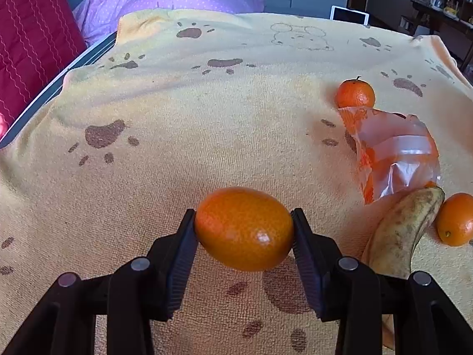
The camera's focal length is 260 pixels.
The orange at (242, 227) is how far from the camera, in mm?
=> Roughly 98 mm.
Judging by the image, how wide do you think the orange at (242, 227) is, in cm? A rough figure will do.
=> It measures about 4 cm.
